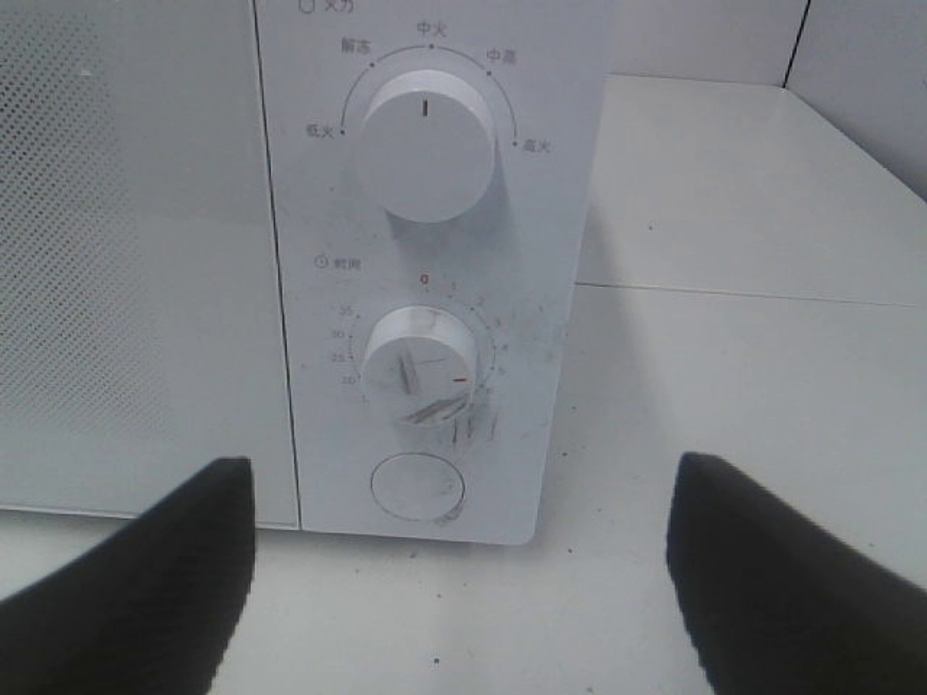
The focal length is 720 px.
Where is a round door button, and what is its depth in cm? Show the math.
Pixel: (416, 485)
Endpoints: (371, 487), (462, 487)
Apparent span = 462 − 371 = 91 px
True span ≈ 3.5 cm
Depth = focal length × true span ÷ apparent span = 720 × 3.5 ÷ 91 = 27.7 cm
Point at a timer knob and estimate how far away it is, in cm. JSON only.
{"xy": [419, 362], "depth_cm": 22.6}
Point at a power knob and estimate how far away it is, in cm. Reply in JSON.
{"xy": [426, 145], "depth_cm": 18.8}
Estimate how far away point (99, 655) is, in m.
0.070
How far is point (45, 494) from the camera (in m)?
0.293
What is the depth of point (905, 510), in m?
0.351
